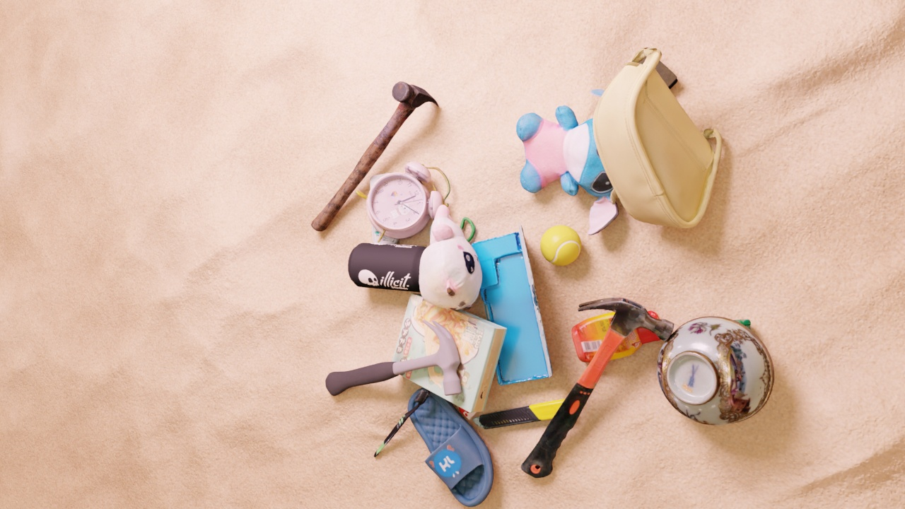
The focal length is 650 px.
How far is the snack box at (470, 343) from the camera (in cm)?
108.3
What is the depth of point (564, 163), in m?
0.985
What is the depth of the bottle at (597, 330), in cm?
100.9
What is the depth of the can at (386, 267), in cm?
113.9
